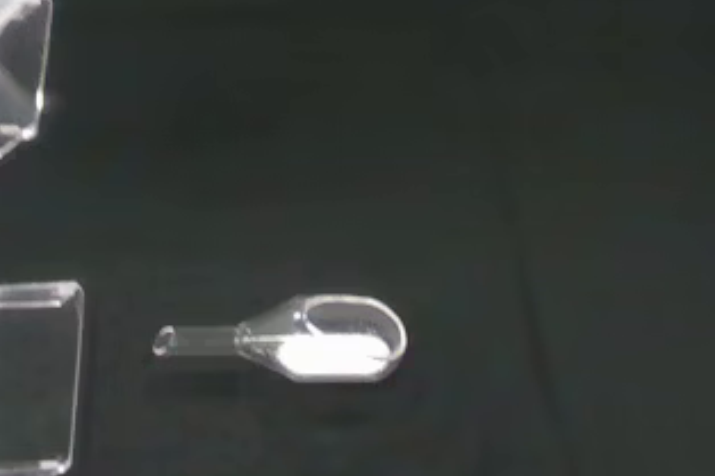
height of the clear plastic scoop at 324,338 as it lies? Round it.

2 cm.

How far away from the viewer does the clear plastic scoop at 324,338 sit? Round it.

59 cm.

